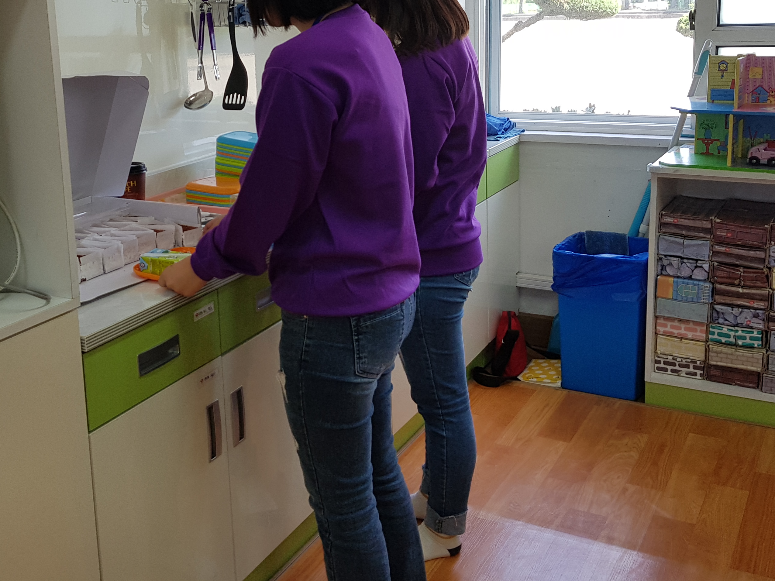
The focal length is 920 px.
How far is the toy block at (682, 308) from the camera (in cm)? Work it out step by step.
Edge pixels: (655, 307), (709, 313)
Physical size: about 18.7 cm
Apparent size = sqrt((709 - 655)^2 + (313 - 307)^2) = 54 px
Distance = focal length * physical size / apparent size = 920 * 18.7 / 54 = 318.6 cm
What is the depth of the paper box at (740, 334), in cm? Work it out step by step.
Edge pixels: (708, 332), (763, 340)
Physical size: about 18.8 cm
Apparent size = sqrt((763 - 708)^2 + (340 - 332)^2) = 56 px
Distance = focal length * physical size / apparent size = 920 * 18.8 / 56 = 308.9 cm
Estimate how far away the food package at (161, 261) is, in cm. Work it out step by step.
Edge pixels: (134, 271), (194, 248)
Physical size: about 13.3 cm
Apparent size = sqrt((194 - 134)^2 + (271 - 248)^2) = 64 px
Distance = focal length * physical size / apparent size = 920 * 13.3 / 64 = 191.2 cm
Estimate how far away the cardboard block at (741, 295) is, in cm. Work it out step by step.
Edge pixels: (713, 294), (769, 299)
Physical size: about 18.6 cm
Apparent size = sqrt((769 - 713)^2 + (299 - 294)^2) = 56 px
Distance = focal length * physical size / apparent size = 920 * 18.6 / 56 = 305.6 cm
